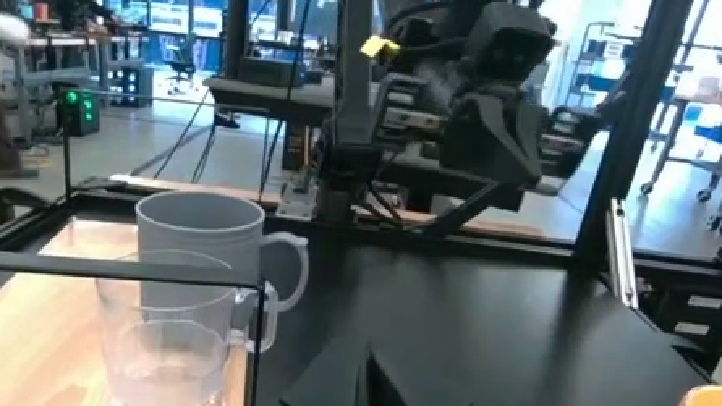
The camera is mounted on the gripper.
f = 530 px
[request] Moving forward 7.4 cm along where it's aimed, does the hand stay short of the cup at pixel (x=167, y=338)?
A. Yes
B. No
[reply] A
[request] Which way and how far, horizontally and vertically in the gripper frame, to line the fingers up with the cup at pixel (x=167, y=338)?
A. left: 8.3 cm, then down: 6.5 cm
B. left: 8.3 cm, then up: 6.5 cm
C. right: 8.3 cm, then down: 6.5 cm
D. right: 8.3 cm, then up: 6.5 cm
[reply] A
